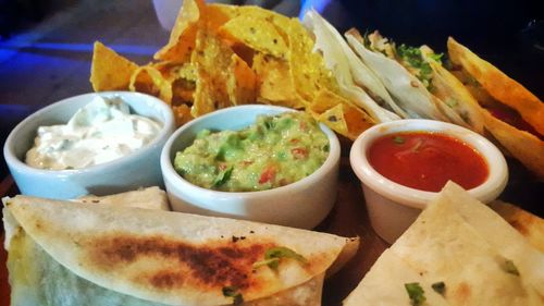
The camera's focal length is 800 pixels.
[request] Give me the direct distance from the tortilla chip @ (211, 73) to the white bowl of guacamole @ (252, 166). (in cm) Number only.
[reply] 9.1
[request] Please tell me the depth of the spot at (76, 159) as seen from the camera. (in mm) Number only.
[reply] 417
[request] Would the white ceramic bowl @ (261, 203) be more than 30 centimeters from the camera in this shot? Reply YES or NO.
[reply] YES
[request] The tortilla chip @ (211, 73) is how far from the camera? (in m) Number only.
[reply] 0.454
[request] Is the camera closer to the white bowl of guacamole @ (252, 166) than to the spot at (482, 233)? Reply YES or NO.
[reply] NO
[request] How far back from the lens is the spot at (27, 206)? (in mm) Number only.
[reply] 345
